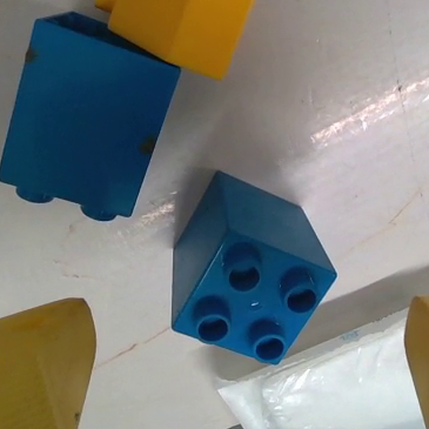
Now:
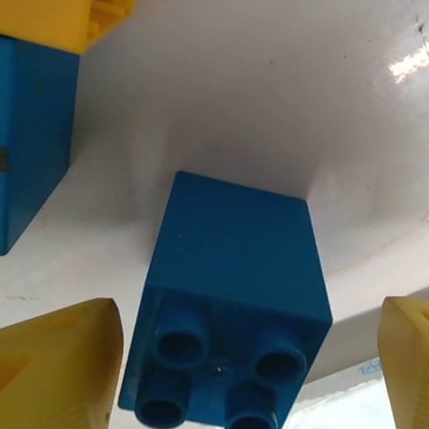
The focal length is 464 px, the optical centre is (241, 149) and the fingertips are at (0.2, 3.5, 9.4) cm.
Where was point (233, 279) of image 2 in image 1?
[282, 242]
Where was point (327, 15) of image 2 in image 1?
[342, 74]
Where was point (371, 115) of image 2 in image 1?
[362, 144]
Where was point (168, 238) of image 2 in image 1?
[234, 207]
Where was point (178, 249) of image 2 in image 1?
[242, 215]
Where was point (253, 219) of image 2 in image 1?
[276, 211]
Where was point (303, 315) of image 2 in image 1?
[322, 267]
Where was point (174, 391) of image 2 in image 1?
[226, 315]
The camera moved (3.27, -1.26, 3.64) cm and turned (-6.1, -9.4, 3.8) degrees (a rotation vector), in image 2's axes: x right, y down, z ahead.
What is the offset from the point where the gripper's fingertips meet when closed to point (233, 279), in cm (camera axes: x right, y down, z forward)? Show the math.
Match in image 1: (282, 242)
Lens distortion: small
With the camera's turn undone = (282, 242) rotated by (6.1, 9.4, -3.8) degrees = (364, 188)
Disparity in x = 364 - 233 = 131 px
Pixels from centre = 364 - 241 = 123 px
Depth = (focal length * move right - pixels from centre * move ahead) / disparity = (464 * 3.27 - 123 * 3.64) / 131 = (1517.28 - 447.72) / 131 = 1069.56 / 131 = 8.2 cm
Right of the camera = (x - centre x) * depth / focal length = (233 - 241) * 8.2 / 464 = -0.1 cm
Down from the camera = (y - centre y) * depth / focal length = (279 - 149) * 8.2 / 464 = 2.3 cm
From the fingertips = (right, down, depth) - fingertips = (-0.1, 2.3, 8.2) - (0.2, 3.5, 9.4) = (-0.3, -1.2, -1.2) cm
Between the fingers? maybe
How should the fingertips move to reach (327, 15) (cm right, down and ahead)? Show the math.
Match in image 1: (342, 74)
Lens distortion: small
With the camera's turn undone = (342, 74) rotated by (6.1, 9.4, -3.8) degrees = (422, 7)
Disparity in x = 422 - 327 = 95 px
Pixels from centre = 422 - 241 = 181 px
Depth = (focal length * move right - pixels from centre * move ahead) / disparity = (464 * 3.27 - 181 * 3.64) / 95 = (1517.28 - 658.84) / 95 = 858.44 / 95 = 9.0 cm
Right of the camera = (x - centre x) * depth / focal length = (327 - 241) * 9.0 / 464 = 1.7 cm
Down from the camera = (y - centre y) * depth / focal length = (15 - 149) * 9.0 / 464 = -2.6 cm
From the fingertips = (right, down, depth) - fingertips = (1.7, -2.6, 9.0) - (0.2, 3.5, 9.4) = (1.5, -6.1, -0.4) cm
Between the fingers? no
